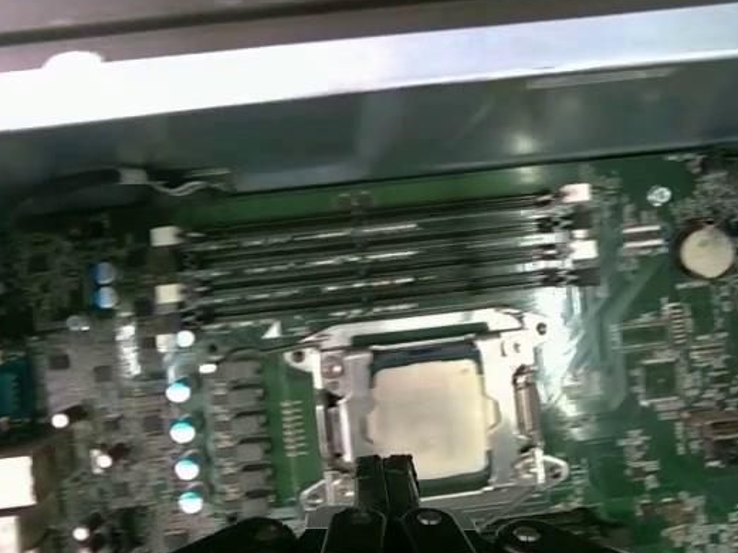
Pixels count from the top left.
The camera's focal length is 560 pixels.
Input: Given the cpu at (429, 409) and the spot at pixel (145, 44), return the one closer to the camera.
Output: the spot at pixel (145, 44)
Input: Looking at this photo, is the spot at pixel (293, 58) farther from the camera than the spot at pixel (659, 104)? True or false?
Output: false
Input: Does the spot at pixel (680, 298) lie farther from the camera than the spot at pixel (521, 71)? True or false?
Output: true
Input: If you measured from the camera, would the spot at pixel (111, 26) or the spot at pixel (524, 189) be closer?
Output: the spot at pixel (111, 26)
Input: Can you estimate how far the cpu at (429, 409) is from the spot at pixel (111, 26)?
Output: 17.7 cm
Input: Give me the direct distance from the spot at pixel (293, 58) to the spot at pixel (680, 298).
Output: 21.1 cm
